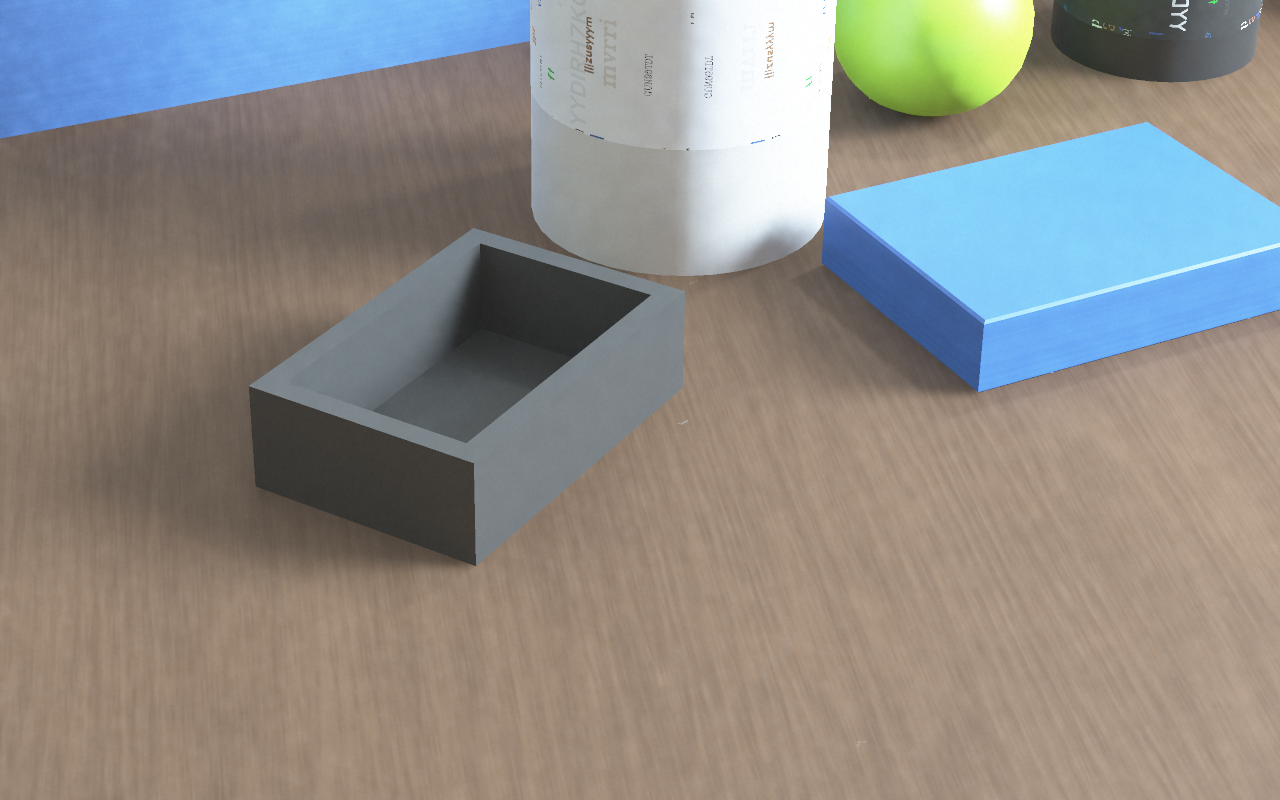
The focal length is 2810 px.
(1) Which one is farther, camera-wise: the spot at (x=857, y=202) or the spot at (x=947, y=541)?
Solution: The spot at (x=857, y=202)
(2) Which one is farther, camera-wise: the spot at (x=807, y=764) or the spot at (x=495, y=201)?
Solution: The spot at (x=495, y=201)
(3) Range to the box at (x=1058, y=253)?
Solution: 77.3cm
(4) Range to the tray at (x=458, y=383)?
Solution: 74.7cm
